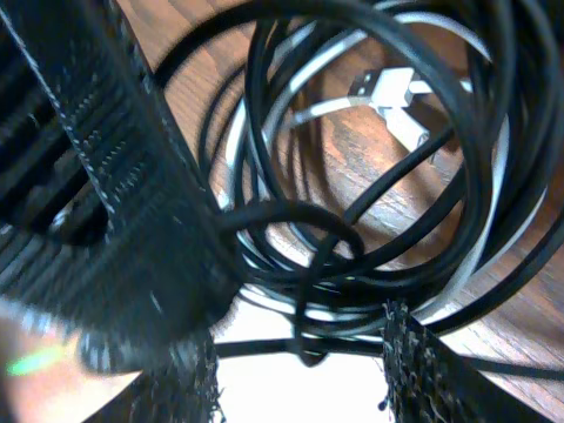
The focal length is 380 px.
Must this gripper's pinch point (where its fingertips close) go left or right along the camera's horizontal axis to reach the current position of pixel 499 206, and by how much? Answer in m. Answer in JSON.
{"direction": "right", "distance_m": 0.060}

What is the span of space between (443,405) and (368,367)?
0.100 m

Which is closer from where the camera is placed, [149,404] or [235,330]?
[149,404]

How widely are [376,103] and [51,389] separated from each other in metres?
0.349

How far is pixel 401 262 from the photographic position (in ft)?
0.478

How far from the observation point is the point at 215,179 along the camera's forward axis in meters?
0.203

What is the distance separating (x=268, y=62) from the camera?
160mm

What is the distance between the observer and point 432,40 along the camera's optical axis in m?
0.137

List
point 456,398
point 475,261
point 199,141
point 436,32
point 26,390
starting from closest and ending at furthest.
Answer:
point 456,398
point 475,261
point 436,32
point 199,141
point 26,390

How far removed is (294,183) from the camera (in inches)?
6.82

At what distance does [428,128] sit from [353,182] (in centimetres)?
3.6

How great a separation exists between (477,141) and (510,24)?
4.4cm

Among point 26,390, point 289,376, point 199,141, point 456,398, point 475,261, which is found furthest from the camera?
point 26,390

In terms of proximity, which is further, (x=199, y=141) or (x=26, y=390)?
(x=26, y=390)

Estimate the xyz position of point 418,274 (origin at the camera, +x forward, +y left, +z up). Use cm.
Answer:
(10.8, -3.9, -1.8)

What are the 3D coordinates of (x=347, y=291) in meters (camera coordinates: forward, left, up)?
(0.119, -0.020, -0.025)

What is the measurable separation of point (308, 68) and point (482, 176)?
0.305ft

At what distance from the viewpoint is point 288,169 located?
0.574 ft

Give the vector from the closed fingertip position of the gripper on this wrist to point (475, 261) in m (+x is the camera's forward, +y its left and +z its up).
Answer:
(0.009, -0.052, 0.021)

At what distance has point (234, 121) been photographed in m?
0.192

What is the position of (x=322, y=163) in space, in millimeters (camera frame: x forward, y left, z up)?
(165, -18, 21)

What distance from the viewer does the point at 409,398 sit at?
0.204 ft

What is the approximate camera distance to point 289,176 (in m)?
0.175

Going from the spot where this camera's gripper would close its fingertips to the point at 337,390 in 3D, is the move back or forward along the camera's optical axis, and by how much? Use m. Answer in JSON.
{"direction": "forward", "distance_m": 0.068}

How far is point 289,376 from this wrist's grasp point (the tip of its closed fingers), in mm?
92

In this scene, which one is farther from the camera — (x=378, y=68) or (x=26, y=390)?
(x=26, y=390)

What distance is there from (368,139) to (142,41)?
0.166 m
